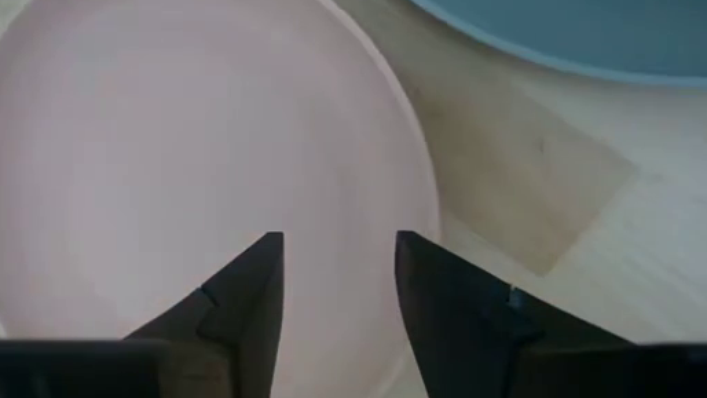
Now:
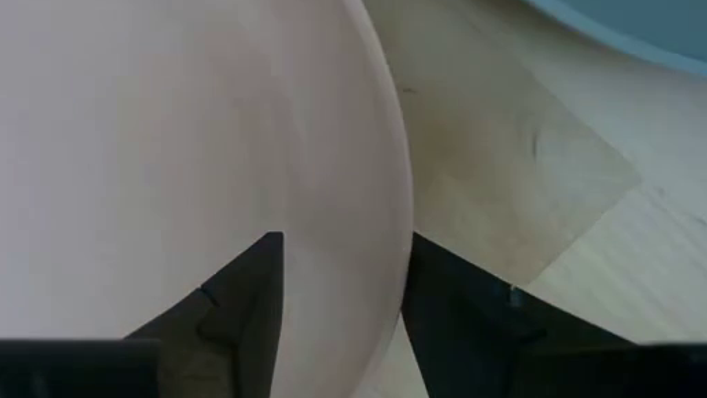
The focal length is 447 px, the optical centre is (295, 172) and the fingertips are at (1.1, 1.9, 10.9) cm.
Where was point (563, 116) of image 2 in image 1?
[561, 125]
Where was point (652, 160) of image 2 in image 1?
[646, 153]
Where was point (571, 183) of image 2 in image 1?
[579, 177]
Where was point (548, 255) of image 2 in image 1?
[570, 235]
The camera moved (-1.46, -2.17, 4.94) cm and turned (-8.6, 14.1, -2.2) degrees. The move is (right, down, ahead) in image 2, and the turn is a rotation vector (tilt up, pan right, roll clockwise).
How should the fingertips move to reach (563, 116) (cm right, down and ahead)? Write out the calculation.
Same point in image 1: (561, 125)
Lens distortion: small
Corrected for the turn = (561, 125) rotated by (8.6, -14.1, 2.2) degrees = (436, 72)
Disparity in x = 436 - 563 = -127 px
Pixels from centre = 436 - 295 = 141 px
Depth = (focal length * move right - pixels from centre * move ahead) / disparity = (447 * (-1.46) - 141 * 4.94) / (-127) = (-652.62 - 696.54) / (-127) = -1349.16 / (-127) = 10.6 cm
Right of the camera = (x - centre x) * depth / focal length = (563 - 295) * 10.6 / 447 = 6.4 cm
Down from the camera = (y - centre y) * depth / focal length = (116 - 172) * 10.6 / 447 = -1.3 cm
Offset = (right, down, depth) - fingertips = (6.4, -1.3, 10.6) - (1.1, 1.9, 10.9) = (5.3, -3.2, -0.3) cm
Between the fingers? no
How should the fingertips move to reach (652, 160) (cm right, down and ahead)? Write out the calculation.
Same point in image 1: (646, 153)
Lens distortion: small
Corrected for the turn = (646, 153) rotated by (8.6, -14.1, 2.2) degrees = (499, 102)
Disparity in x = 499 - 652 = -153 px
Pixels from centre = 499 - 295 = 204 px
Depth = (focal length * move right - pixels from centre * move ahead) / disparity = (447 * (-1.46) - 204 * 4.94) / (-153) = (-652.62 - 1007.76) / (-153) = -1660.38 / (-153) = 10.9 cm
Right of the camera: about 8.9 cm
Down from the camera: about -0.3 cm
Offset = (right, down, depth) - fingertips = (8.9, -0.3, 10.9) - (1.1, 1.9, 10.9) = (7.8, -2.2, 0.0) cm
Between the fingers? no
